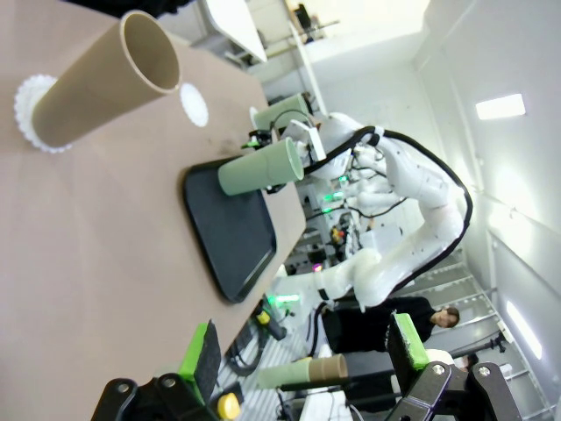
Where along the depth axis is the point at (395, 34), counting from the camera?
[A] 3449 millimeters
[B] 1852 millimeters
A
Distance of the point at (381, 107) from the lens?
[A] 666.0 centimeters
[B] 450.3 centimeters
B
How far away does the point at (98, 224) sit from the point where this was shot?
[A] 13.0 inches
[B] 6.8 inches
A
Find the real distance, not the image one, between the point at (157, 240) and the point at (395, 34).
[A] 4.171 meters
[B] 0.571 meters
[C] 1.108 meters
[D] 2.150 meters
A
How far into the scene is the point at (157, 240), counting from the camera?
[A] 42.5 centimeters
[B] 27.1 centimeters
A
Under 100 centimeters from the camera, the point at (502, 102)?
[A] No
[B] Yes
A
